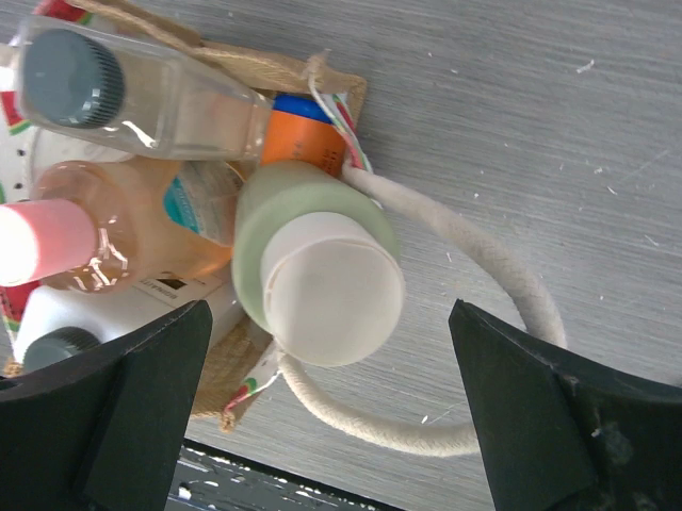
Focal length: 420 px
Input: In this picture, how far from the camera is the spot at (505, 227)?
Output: Around 31.7 centimetres
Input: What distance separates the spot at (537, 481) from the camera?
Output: Around 8.6 centimetres
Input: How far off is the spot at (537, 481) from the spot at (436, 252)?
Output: Around 25.1 centimetres
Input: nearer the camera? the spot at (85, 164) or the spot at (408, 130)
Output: The spot at (85, 164)
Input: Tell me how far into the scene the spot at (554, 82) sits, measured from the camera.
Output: Around 29.1 centimetres
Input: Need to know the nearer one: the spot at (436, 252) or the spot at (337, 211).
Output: The spot at (337, 211)
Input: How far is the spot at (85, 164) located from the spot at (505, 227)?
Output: Around 27.5 centimetres
